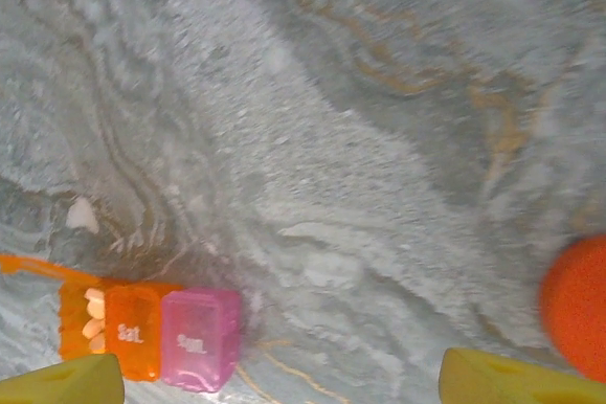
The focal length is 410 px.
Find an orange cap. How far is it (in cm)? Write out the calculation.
Location: (576, 284)
Opposite edges: (574, 244), (574, 366)
Size in pixels = 366 − 244 = 122 px
Actual size ≈ 4.0 cm
Depth = focal length × actual size / size in pixels = 410 × 4.0 / 122 = 13.4 cm
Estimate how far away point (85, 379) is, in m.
0.078
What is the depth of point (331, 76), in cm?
16.8
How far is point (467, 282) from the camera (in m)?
0.153
